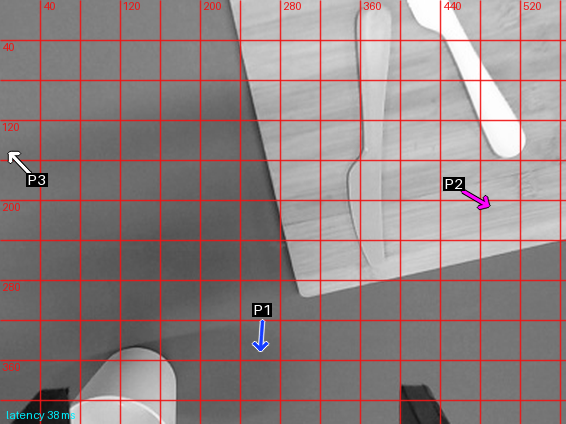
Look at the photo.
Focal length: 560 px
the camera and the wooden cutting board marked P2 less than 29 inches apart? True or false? True.
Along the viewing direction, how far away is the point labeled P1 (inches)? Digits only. 16.6
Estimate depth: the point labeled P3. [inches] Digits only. 14.8
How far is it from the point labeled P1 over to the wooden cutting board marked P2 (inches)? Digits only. 7.6
